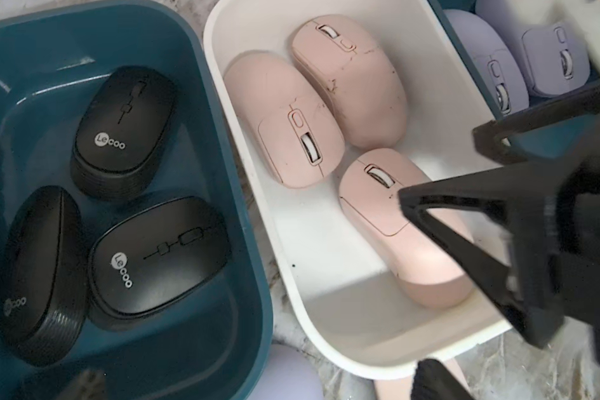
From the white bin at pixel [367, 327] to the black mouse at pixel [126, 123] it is 20.3 cm.
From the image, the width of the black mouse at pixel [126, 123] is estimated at 5.7 cm.
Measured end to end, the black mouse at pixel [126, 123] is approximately 9.4 cm.
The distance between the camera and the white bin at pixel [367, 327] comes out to 27.9 cm.
